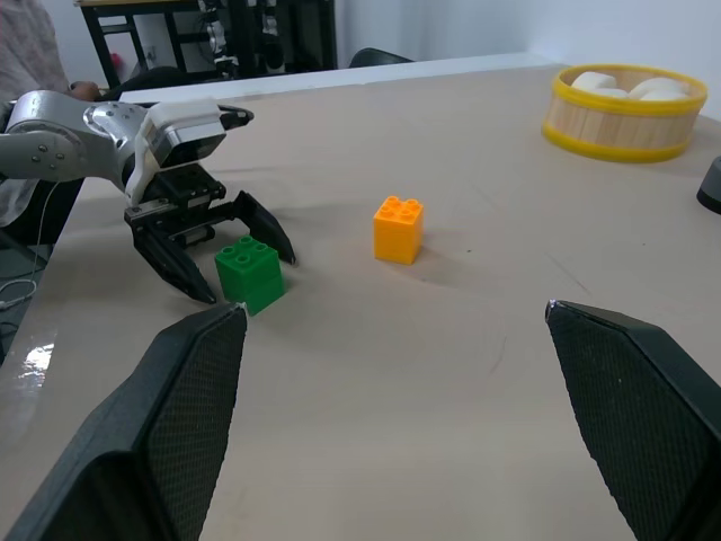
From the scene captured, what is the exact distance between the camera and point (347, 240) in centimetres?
37.1

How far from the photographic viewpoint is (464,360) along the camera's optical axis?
0.863ft

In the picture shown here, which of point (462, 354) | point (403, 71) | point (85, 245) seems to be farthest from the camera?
point (403, 71)

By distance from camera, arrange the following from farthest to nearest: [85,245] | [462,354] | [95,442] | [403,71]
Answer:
[403,71] → [85,245] → [462,354] → [95,442]

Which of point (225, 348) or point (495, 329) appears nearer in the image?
point (225, 348)

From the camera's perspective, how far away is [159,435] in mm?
60

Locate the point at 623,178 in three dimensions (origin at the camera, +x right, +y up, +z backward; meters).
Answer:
(0.280, 0.093, -0.461)

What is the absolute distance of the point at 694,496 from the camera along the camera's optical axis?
0.06m

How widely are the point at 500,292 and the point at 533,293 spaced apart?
0.074 ft

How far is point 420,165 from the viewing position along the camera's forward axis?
19.39 inches

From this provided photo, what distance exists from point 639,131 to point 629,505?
21.21 inches

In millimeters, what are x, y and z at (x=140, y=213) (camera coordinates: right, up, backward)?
(-145, 37, -301)

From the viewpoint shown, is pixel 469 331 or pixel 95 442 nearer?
pixel 95 442

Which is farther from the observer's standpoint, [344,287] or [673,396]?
[344,287]

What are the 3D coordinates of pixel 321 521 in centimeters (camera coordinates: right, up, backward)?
(-1.4, -11.0, -19.2)

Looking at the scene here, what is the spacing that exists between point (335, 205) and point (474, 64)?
606 mm

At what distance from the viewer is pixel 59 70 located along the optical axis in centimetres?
94.2

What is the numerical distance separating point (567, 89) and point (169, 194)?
45.9 cm

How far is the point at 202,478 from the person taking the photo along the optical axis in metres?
0.07

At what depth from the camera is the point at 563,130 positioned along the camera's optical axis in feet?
1.77

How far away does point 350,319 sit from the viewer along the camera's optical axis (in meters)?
0.29

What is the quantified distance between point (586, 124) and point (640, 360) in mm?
530
